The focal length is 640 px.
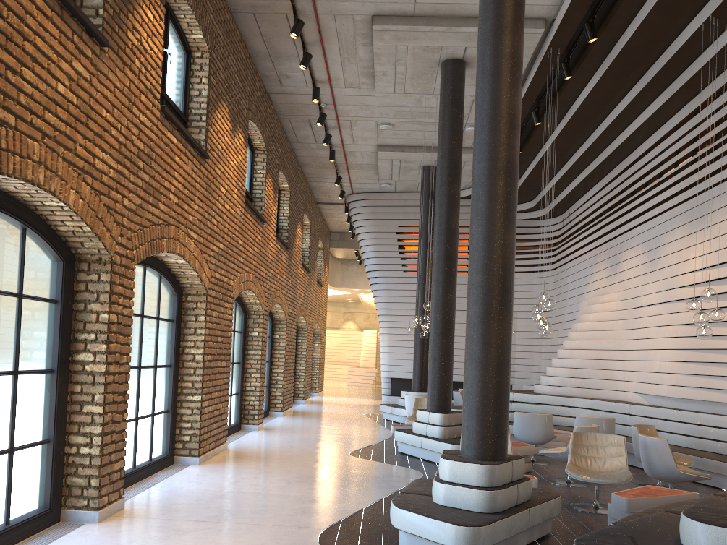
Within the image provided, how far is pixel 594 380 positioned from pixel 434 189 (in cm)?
595

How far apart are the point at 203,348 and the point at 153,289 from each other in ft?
3.78

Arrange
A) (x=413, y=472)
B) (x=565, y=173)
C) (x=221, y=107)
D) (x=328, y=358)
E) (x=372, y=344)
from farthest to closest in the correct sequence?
(x=328, y=358), (x=372, y=344), (x=565, y=173), (x=221, y=107), (x=413, y=472)

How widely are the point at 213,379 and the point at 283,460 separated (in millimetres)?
1481

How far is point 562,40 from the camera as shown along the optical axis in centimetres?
917

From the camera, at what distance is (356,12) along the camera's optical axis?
29.8 ft

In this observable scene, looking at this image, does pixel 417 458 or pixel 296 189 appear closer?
pixel 417 458

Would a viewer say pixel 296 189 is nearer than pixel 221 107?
No

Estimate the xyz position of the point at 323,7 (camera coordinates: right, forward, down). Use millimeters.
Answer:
(-537, 8987, -3534)

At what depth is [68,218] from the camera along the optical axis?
4.86 meters

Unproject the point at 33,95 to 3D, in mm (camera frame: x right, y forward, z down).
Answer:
(-2121, 4222, -1134)

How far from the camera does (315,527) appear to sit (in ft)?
17.3

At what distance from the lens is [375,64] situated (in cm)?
1027

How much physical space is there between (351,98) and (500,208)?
7.41 meters

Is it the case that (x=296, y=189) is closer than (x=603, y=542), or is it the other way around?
(x=603, y=542)

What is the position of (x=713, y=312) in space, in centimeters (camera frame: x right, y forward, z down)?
(405, 741, 47)

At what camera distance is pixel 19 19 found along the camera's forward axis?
4.11 metres

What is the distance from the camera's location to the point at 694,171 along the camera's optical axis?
934 centimetres

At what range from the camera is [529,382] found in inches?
662

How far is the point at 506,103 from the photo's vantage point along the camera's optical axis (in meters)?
5.27

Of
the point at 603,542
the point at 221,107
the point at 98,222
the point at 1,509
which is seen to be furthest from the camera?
the point at 221,107

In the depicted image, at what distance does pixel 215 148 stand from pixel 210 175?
16.3 inches

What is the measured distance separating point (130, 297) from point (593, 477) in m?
4.84
